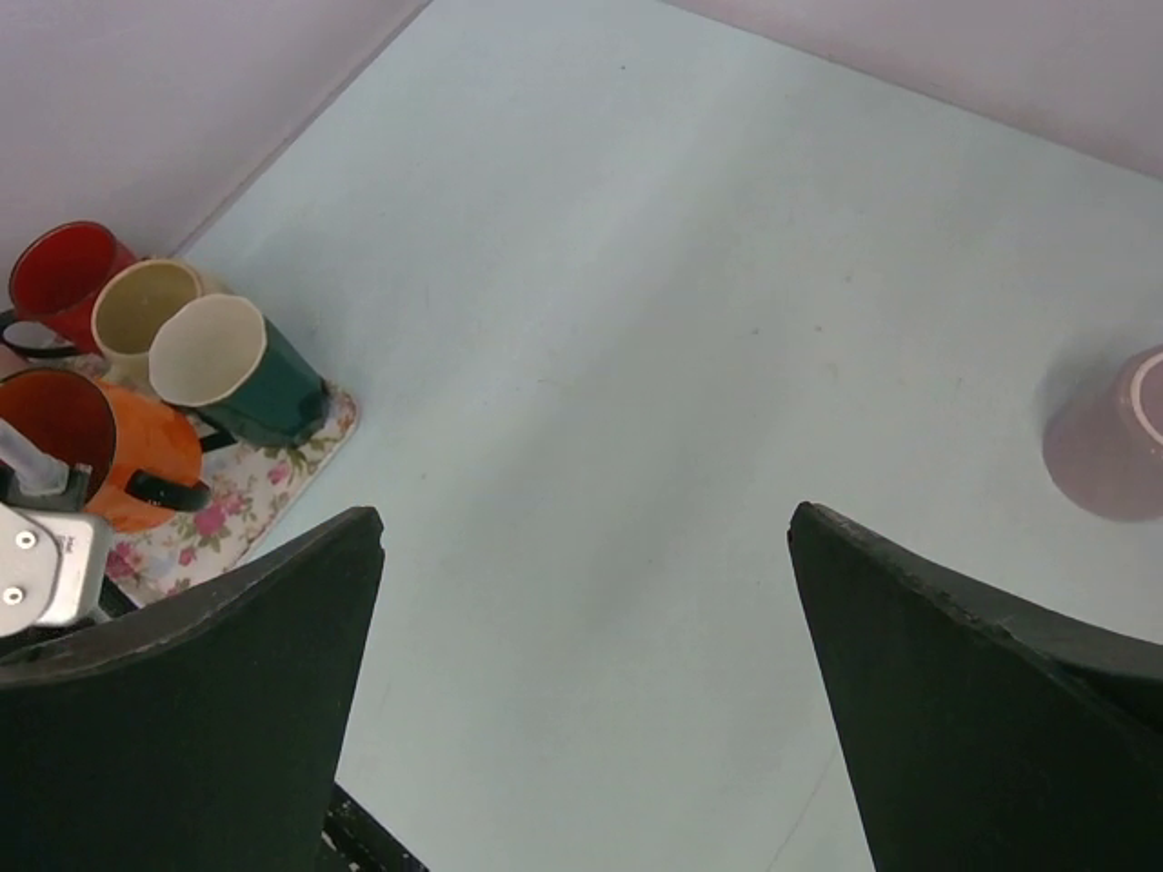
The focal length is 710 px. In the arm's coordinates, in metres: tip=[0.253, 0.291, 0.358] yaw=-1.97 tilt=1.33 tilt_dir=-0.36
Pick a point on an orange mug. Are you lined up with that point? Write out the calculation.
Orange mug: pixel (139, 445)
Going straight down, the gripper lands at: (673, 691)
Error right in the picture ~ -0.272 m
Error up in the picture ~ 0.113 m
Picture right, in the arm's axes = (cos(yaw), sin(yaw)) = (cos(-1.97), sin(-1.97)) = (-0.389, -0.921)
Picture up, in the arm's axes = (-sin(yaw), cos(yaw)) = (0.921, -0.389)
Move = error right * picture right + error up * picture up = -0.272 * (-0.389, -0.921) + 0.113 * (0.921, -0.389) = (0.210, 0.207) m
Goal = tip + move = (0.253, 0.291) + (0.210, 0.207) = (0.463, 0.498) m
Length of the move = sqrt(0.210**2 + 0.207**2) = 0.295 m
Lined up (within 0.02 m)? 0.295 >= 0.02, so no
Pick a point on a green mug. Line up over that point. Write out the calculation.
Green mug: pixel (224, 364)
Going straight down, the gripper lands at: (673, 691)
Error right in the picture ~ -0.284 m
Error up in the picture ~ 0.202 m
Picture right, in the arm's axes = (cos(yaw), sin(yaw)) = (cos(-1.97), sin(-1.97)) = (-0.389, -0.921)
Picture up, in the arm's axes = (-sin(yaw), cos(yaw)) = (0.921, -0.389)
Move = error right * picture right + error up * picture up = -0.284 * (-0.389, -0.921) + 0.202 * (0.921, -0.389) = (0.297, 0.183) m
Goal = tip + move = (0.253, 0.291) + (0.297, 0.183) = (0.550, 0.474) m
Length of the move = sqrt(0.297**2 + 0.183**2) = 0.349 m
Lined up before the move (within 0.02 m)? 0.349 >= 0.02, so no
